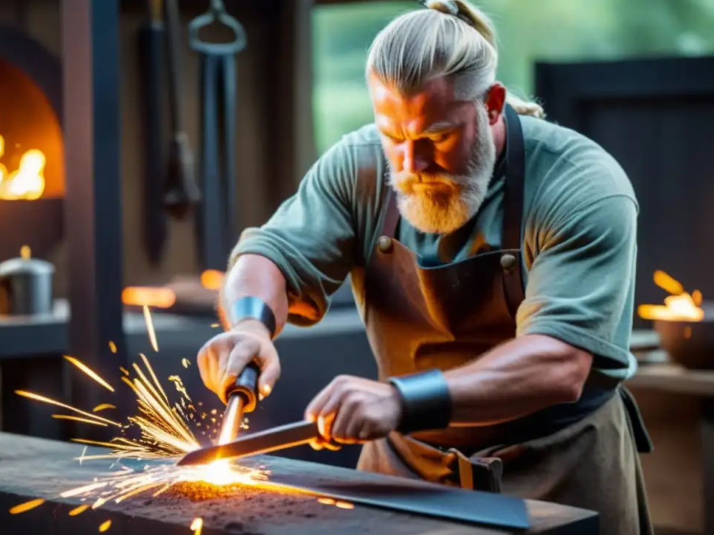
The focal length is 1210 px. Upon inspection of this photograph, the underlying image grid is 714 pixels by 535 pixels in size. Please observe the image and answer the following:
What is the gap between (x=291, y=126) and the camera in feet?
20.7

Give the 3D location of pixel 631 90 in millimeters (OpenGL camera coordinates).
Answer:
(1368, 883, -6019)

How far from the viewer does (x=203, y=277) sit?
5472mm

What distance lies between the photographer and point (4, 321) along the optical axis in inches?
177

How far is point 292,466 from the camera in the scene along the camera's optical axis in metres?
2.41

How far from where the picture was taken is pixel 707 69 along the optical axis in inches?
229

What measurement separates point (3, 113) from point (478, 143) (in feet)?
11.2

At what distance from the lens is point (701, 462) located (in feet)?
13.7

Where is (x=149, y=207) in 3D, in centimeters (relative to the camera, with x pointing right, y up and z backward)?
(-102, 29, -591)

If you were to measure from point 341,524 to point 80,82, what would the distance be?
199cm

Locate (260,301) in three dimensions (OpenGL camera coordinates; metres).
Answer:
(-0.20, -0.07, -2.56)

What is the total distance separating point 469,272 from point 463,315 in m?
0.10

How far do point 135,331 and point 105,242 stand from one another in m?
0.80

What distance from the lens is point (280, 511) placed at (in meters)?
2.04

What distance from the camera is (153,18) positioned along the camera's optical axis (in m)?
5.73

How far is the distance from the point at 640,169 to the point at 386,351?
3.62 metres

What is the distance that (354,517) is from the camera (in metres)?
2.01

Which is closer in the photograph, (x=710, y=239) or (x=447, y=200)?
(x=447, y=200)

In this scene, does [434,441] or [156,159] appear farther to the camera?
[156,159]

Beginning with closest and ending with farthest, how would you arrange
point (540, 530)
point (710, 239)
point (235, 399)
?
point (540, 530)
point (235, 399)
point (710, 239)

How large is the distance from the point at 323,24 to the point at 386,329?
4868 mm

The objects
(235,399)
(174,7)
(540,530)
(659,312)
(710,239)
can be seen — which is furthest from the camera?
(710,239)
